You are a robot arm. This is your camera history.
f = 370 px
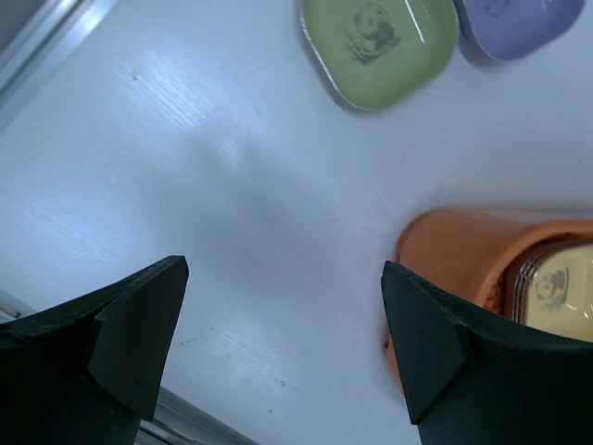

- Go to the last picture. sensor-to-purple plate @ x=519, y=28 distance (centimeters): 39.6
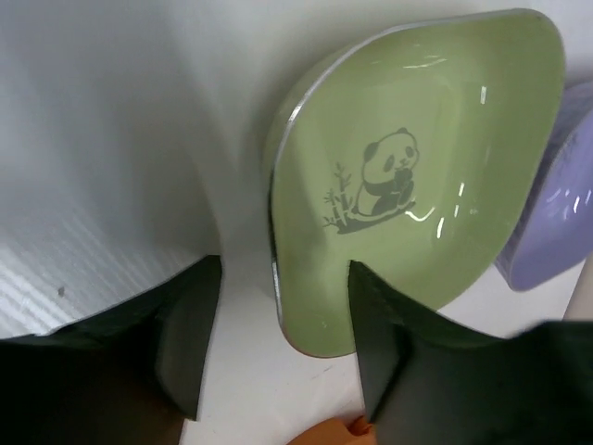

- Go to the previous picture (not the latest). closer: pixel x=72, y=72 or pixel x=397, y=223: pixel x=72, y=72
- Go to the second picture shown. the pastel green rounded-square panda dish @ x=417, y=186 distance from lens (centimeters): 19.2
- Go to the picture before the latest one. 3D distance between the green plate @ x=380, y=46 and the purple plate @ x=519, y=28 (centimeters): 16.3
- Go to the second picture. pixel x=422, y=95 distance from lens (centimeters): 16.3
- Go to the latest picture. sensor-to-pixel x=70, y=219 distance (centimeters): 11.7
